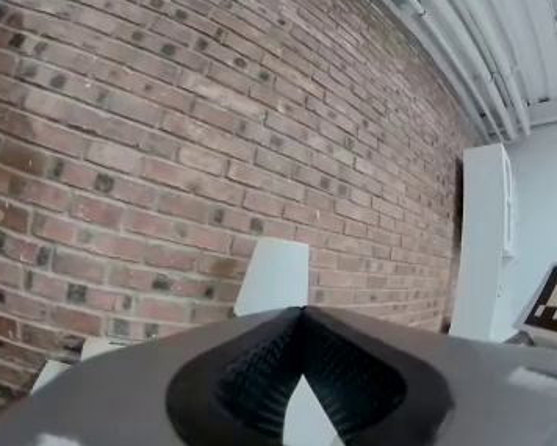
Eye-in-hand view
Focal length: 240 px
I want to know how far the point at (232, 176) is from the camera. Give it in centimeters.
58.2
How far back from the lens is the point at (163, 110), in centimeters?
48.9
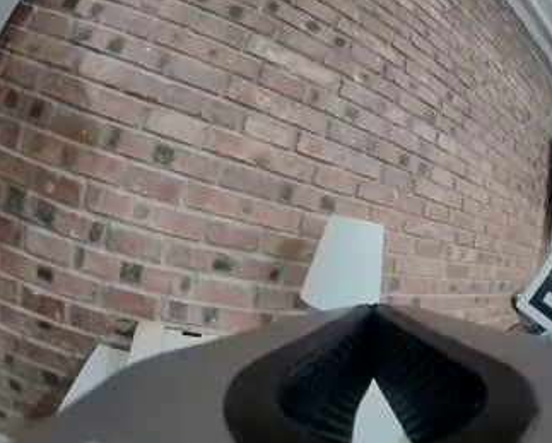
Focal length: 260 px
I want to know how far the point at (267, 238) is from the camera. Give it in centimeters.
58.6
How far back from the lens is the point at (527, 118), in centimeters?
83.4
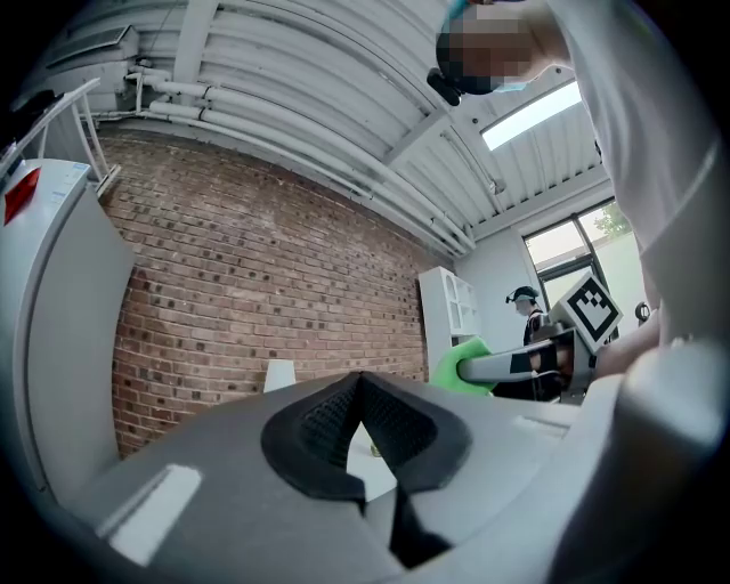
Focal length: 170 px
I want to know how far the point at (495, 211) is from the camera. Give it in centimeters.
236.2
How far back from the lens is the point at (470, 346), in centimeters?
17.5
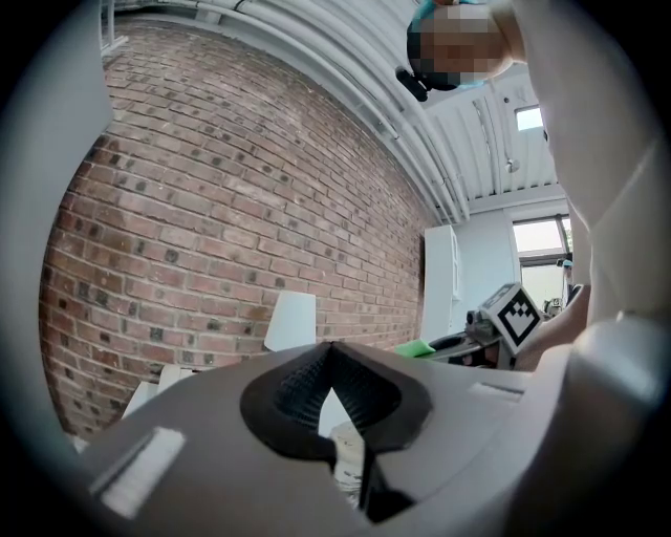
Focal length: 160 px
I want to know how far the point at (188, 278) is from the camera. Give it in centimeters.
37.4
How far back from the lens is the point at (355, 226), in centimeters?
88.2
